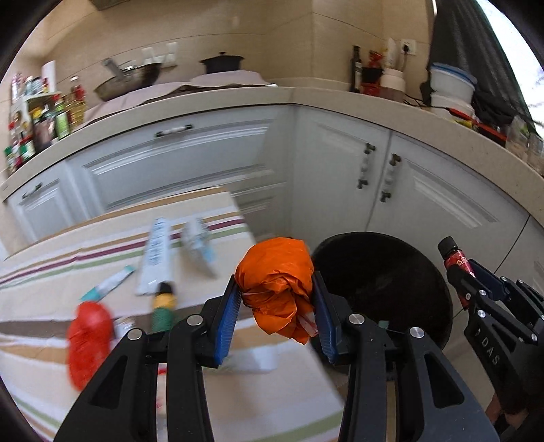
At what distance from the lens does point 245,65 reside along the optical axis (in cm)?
91.3

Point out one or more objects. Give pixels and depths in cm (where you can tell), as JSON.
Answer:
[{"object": "green-yellow bottle", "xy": [163, 306], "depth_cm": 16.1}, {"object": "striped table", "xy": [51, 272]}, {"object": "crumpled orange plastic bag", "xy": [277, 272], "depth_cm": 9.4}, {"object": "black bin", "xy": [384, 272], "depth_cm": 39.2}]

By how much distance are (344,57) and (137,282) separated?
1015 millimetres

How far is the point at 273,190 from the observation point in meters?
0.838

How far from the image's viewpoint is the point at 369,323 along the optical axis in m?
0.070

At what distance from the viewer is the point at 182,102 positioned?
47.8 centimetres

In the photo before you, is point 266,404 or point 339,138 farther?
point 339,138

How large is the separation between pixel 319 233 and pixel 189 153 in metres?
0.546

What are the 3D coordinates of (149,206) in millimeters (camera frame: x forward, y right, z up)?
(336, -233, 41)

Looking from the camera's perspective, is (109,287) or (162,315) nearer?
(162,315)

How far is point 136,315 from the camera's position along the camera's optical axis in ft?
0.558

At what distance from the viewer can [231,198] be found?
13.85 inches

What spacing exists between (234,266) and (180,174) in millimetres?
527

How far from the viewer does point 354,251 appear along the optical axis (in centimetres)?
39.1

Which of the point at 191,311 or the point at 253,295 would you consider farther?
the point at 191,311

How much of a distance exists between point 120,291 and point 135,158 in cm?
50.5

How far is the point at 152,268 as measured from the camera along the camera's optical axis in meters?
0.204

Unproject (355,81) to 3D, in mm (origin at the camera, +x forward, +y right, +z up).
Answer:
(676, 342, 627)
